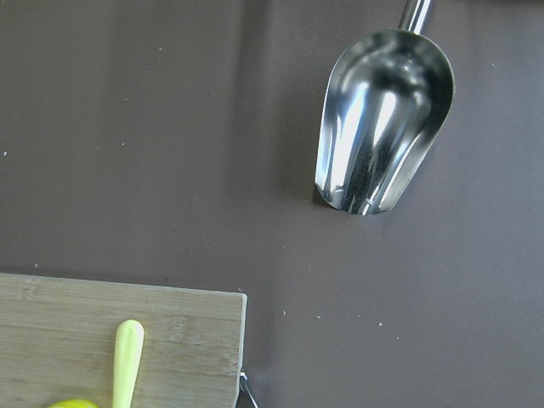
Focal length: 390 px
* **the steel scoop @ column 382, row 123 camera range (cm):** 32.5
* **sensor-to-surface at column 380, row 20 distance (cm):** 35.6
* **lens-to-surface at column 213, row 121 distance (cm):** 35.7
